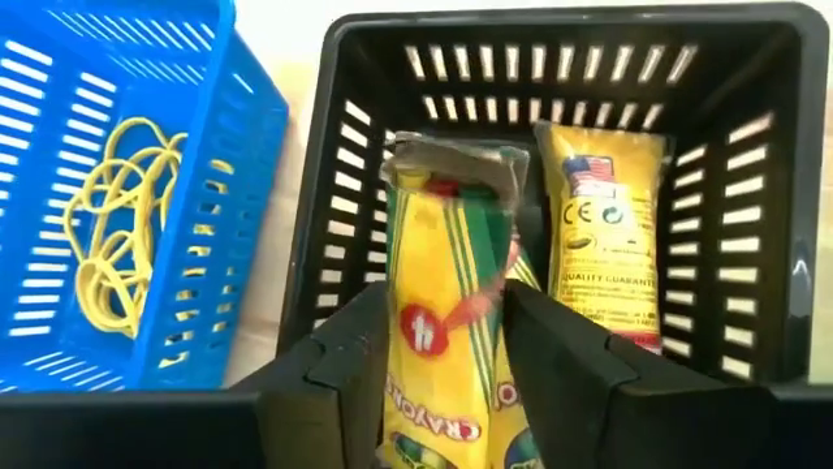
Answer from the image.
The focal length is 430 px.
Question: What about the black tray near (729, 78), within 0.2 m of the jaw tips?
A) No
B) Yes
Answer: B) Yes

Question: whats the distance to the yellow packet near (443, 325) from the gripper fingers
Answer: 1.3 cm.

